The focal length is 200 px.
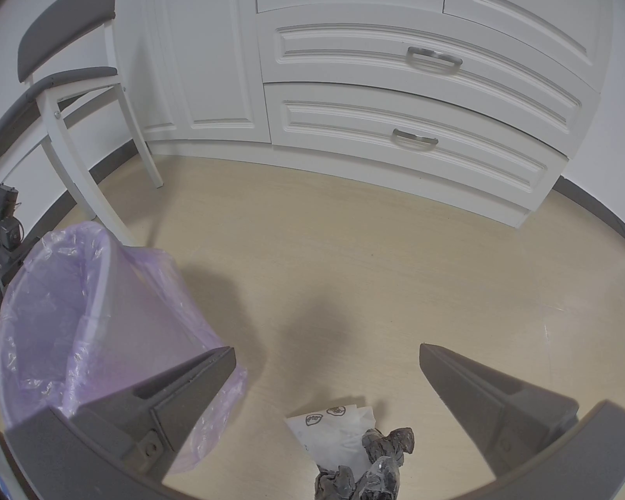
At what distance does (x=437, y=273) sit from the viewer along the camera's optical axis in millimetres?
365

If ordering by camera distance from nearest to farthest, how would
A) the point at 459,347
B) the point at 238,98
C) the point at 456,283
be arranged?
the point at 459,347 → the point at 456,283 → the point at 238,98

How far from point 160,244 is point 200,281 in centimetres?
18.9

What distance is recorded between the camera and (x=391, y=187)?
1.775ft

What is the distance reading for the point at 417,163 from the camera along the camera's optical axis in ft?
1.457

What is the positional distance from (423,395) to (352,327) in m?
0.155

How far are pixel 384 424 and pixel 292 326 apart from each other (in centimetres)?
20.2

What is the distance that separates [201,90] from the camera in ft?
1.610

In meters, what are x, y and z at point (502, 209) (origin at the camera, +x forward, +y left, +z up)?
(0.420, -0.526, 0.112)

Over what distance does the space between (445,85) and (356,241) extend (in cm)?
38.3

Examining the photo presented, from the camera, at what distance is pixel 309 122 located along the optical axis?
1.569 ft

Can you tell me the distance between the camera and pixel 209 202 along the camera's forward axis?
0.537 metres

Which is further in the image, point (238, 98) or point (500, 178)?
point (238, 98)

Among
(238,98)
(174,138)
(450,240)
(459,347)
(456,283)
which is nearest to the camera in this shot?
(459,347)

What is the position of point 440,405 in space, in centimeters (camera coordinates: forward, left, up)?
(22.0, -18.6, -23.3)

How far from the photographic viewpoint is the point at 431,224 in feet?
1.483

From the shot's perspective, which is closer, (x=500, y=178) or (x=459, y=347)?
(x=459, y=347)

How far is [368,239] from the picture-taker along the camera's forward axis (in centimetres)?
42.8

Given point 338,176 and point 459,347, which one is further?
point 338,176

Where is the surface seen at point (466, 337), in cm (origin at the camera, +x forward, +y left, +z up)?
(27.9, -26.6, -15.4)

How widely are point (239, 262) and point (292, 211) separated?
0.183 metres

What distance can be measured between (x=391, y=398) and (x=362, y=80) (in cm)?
58.9

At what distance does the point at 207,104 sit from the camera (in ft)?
1.731
